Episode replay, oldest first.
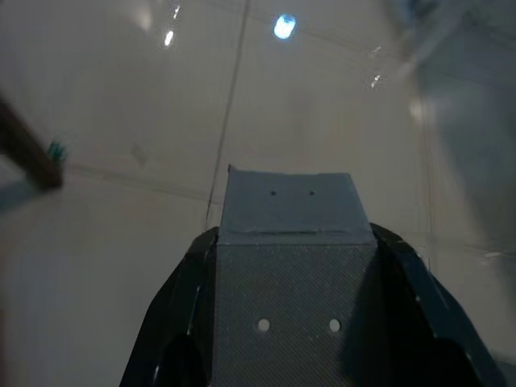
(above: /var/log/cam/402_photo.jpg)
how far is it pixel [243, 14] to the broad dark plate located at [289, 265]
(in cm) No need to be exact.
About 99 centimeters
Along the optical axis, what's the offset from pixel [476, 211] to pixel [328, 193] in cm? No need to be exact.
About -83 centimeters
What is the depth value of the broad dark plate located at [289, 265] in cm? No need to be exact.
About 9 centimeters
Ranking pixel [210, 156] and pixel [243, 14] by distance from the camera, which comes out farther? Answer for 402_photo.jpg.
Pixel [243, 14]
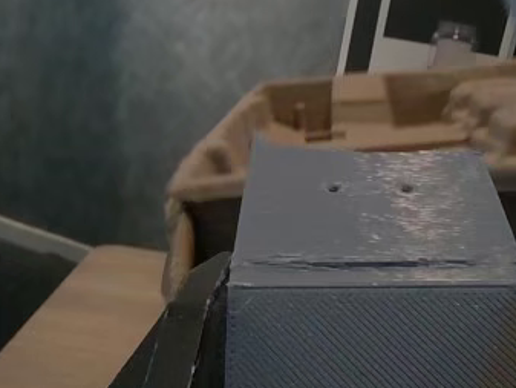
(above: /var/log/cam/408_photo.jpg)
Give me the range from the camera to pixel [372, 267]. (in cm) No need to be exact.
About 9 centimeters
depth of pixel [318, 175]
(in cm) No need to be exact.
About 12 centimeters
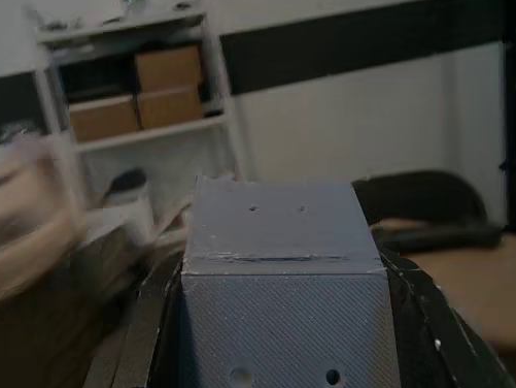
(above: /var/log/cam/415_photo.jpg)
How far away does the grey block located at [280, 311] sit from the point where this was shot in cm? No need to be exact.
About 8 centimeters
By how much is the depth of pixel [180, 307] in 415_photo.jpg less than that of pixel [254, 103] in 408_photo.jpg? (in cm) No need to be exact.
35 centimeters
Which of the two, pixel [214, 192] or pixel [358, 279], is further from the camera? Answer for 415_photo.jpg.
Pixel [214, 192]
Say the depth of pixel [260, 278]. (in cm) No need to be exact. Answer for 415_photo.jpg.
About 8 centimeters
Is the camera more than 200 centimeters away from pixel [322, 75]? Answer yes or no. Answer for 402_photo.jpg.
No
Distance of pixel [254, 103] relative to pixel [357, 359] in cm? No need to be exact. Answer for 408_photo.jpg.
About 35 centimeters
